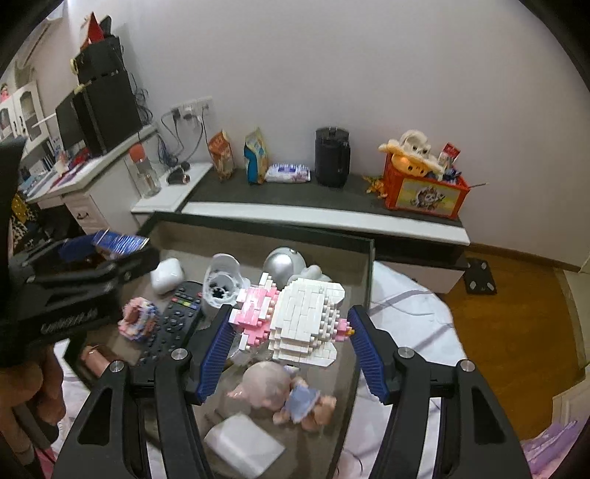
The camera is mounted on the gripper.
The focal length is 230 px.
Taking depth into account, the spot at pixel x=103, y=314 and the spot at pixel x=97, y=244 are 9.8 cm apart.
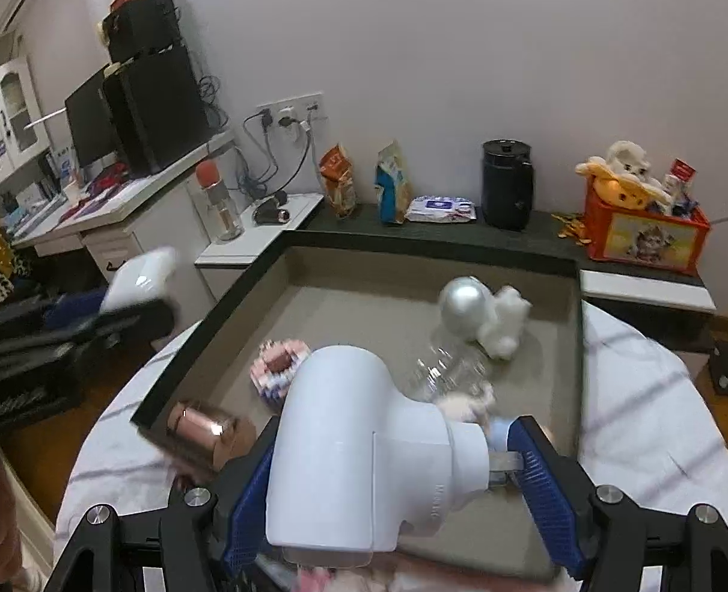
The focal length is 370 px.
Taking depth into account, the spot at pixel x=178, y=134 and the spot at pixel x=641, y=224 are 130.7 cm apart.
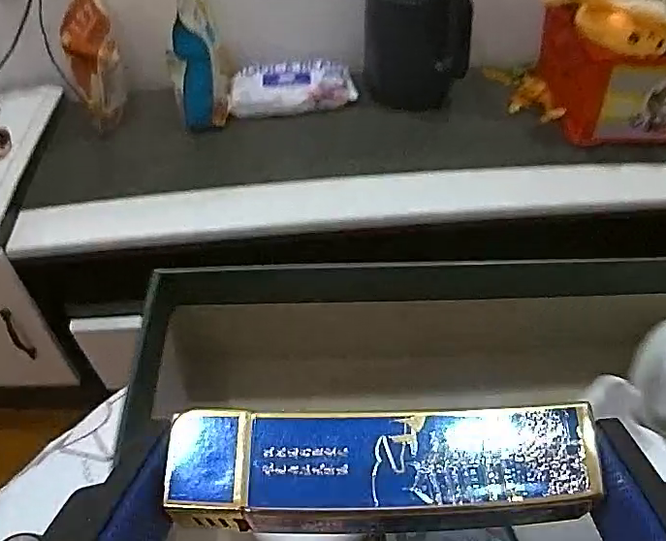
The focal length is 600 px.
Taking depth into account, the spot at pixel x=636, y=18 and the spot at pixel x=73, y=232 are 79.8 cm apart.
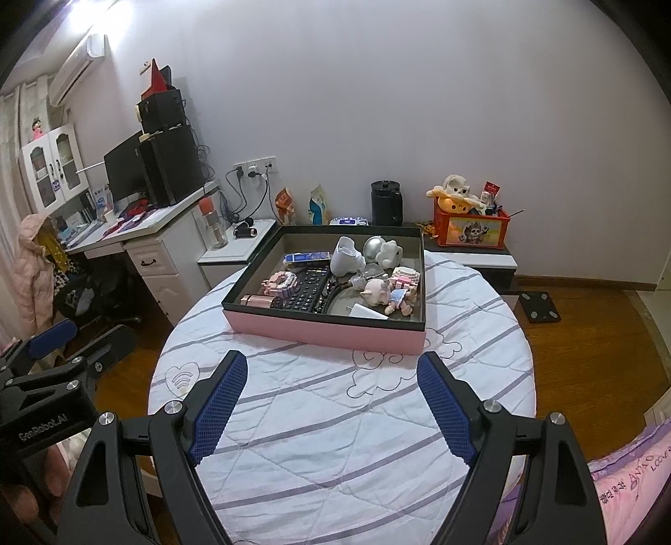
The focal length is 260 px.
Taking depth into account, the spot at pixel x=120, y=276 and the spot at pixel x=121, y=298 are 14.5 cm apart.
